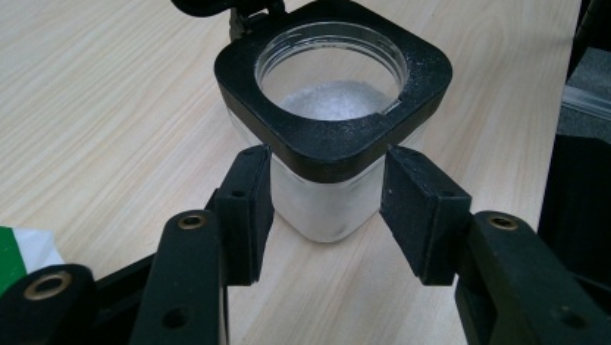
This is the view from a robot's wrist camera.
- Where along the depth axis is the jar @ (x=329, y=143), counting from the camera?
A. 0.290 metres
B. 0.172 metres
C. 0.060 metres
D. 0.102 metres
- D. 0.102 metres
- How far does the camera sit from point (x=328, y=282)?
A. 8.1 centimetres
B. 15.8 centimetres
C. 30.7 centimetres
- B. 15.8 centimetres
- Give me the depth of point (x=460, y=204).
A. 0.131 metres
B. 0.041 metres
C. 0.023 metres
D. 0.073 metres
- D. 0.073 metres
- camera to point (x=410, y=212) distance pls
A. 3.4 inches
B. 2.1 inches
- A. 3.4 inches
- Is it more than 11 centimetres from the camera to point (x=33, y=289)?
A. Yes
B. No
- B. No
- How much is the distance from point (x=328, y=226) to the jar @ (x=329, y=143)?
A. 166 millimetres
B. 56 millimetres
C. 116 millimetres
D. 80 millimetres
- B. 56 millimetres
